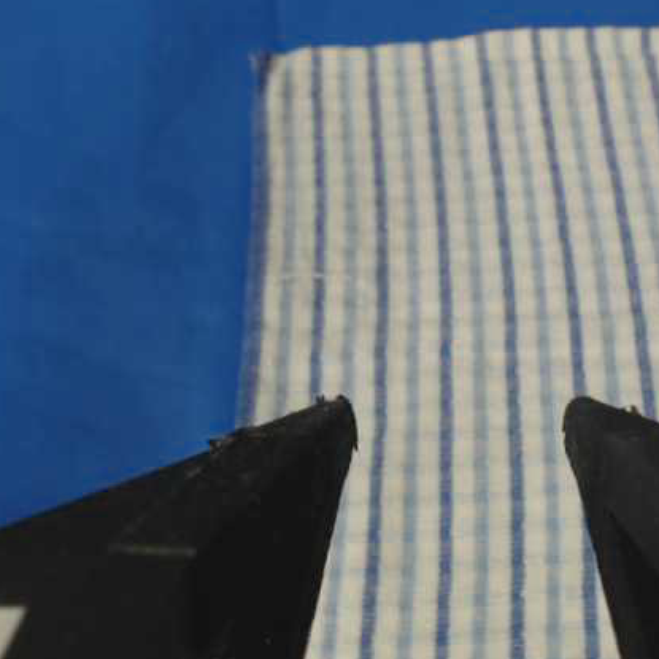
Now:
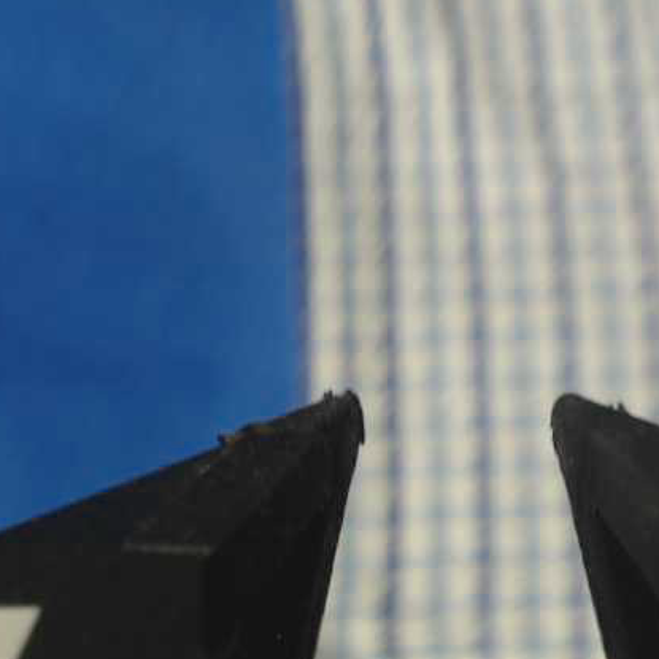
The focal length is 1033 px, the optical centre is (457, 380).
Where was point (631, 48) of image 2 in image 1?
[484, 281]
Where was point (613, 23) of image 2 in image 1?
[471, 263]
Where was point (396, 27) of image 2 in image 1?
[306, 266]
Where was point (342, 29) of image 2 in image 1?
[265, 267]
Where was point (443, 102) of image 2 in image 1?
[339, 319]
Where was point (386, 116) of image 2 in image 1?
[294, 329]
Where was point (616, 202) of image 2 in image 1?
[470, 392]
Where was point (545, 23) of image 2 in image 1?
[420, 263]
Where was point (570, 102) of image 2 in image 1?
[437, 319]
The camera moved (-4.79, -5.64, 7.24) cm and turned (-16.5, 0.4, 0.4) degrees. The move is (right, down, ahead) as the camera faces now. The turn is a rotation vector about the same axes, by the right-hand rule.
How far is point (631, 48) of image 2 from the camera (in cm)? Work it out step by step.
Same point in image 1: (484, 281)
Lens distortion: small
Corrected for the turn = (484, 281) rotated by (16.5, -0.4, -0.4) degrees = (477, -37)
Shift in x = 477 - 631 = -154 px
Pixels from centre = 477 - 457 = 20 px
Depth = (focal length × move right - pixels from centre × move ahead) / shift = (1033 × (-4.79) - 20 × 7.24) / (-154) = (-4948.07 - 144.8) / (-154) = -5092.87 / (-154) = 33.1 cm
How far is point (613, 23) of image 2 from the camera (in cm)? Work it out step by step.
Same point in image 1: (471, 263)
Lens distortion: small
Corrected for the turn = (471, 263) rotated by (16.5, -0.4, -0.4) degrees = (463, -58)
Shift in x = 463 - 613 = -150 px
Pixels from centre = 463 - 457 = 6 px
Depth = (focal length × move right - pixels from centre × move ahead) / shift = (1033 × (-4.79) - 6 × 7.24) / (-150) = (-4948.07 - 43.44) / (-150) = -4991.51 / (-150) = 33.3 cm
